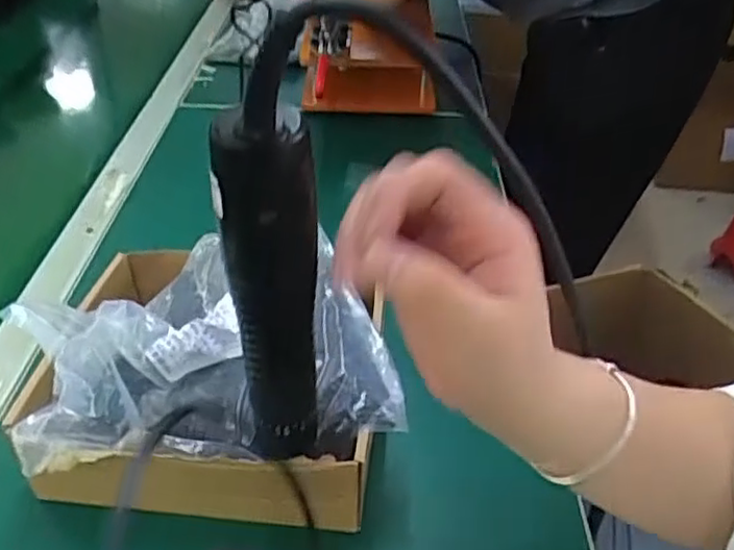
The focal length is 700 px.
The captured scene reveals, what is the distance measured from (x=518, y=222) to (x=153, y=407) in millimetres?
255

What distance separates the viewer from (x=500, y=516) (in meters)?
0.440

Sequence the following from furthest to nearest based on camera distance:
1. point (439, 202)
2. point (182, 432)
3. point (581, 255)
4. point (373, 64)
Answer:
point (581, 255), point (373, 64), point (182, 432), point (439, 202)

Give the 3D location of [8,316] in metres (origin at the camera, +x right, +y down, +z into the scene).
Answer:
(-0.224, 0.026, 0.437)

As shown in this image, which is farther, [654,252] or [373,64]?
[654,252]

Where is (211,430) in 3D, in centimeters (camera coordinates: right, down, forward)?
(-9.0, 9.0, 40.2)

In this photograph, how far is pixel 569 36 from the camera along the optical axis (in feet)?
2.663

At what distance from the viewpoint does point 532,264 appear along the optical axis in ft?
0.873

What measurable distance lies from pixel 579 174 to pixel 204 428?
2.417 feet

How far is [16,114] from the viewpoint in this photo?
56.27 inches

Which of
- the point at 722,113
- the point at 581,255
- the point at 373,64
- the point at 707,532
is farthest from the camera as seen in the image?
the point at 722,113

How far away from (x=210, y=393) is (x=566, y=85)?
63.9 cm

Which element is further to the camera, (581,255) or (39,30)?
(39,30)

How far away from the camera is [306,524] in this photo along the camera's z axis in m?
0.424

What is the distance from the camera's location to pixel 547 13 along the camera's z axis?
0.827m

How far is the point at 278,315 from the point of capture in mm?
319

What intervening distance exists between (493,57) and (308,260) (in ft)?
4.288

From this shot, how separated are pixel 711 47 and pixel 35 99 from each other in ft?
4.143

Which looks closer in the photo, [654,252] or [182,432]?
[182,432]

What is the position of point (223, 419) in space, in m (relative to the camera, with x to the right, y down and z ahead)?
(-0.083, 0.083, 0.404)

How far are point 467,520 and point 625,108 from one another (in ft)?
2.163

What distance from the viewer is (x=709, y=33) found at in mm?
864

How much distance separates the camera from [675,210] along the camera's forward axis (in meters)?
2.066
